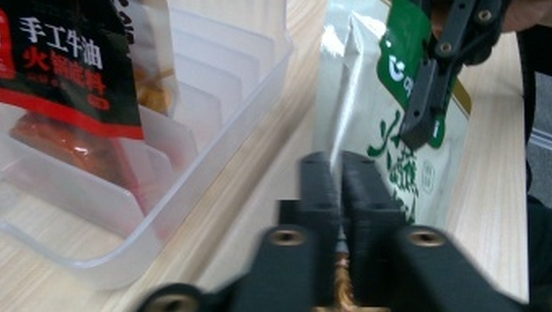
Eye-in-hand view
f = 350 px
Input: What's the camera's distance to the point at [98, 220] (cm)?
Output: Around 21.6 centimeters
Input: The point at [98, 220] to the point at [235, 95], how far (cm)?
Output: Around 12.2 centimeters
Input: Could you check if the point at [145, 101] is closer to the camera than 42 centimeters? Yes or no?
Output: Yes
Input: Please tell me the depth of the point at [403, 177] as seen from the camera. I need it in cm.
Output: Around 15.9 centimeters
